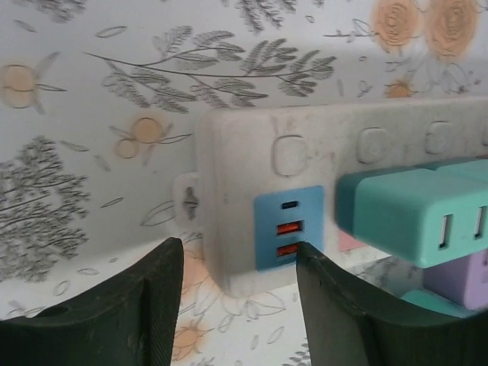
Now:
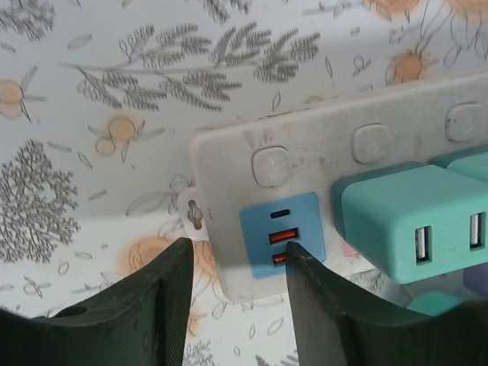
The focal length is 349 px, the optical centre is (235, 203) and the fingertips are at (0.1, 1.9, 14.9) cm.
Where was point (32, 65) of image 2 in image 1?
[53, 50]
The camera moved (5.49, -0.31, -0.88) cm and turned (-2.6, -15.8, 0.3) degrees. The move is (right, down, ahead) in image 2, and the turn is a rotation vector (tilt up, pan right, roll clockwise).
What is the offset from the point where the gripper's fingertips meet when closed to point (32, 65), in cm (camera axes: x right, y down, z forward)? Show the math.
Same point in image 1: (53, 50)
Lens distortion: small
Corrected for the turn = (53, 50) rotated by (2.6, 15.8, -0.3) degrees = (159, 47)
Parallax in x = 159 − 32 = 127 px
Pixels from centre = 159 − 235 = -76 px
Depth = (focal length × move right − pixels from centre × move ahead) ÷ parallax = (349 × 5.49 − (-76) × (-0.88)) ÷ 127 = (1916.01 − 66.88) ÷ 127 = 1849.13 ÷ 127 = 14.6 cm
Right of the camera = (x − centre x) × depth ÷ focal length = (32 − 235) × 14.6 ÷ 349 = -8.5 cm
Down from the camera = (y − centre y) × depth ÷ focal length = (65 − 203) × 14.6 ÷ 349 = -5.8 cm
Offset = (right, down, depth) − fingertips = (-8.5, -5.8, 14.6) − (0.1, 1.9, 14.9) = (-8.6, -7.7, -0.3) cm
Between the fingers? no
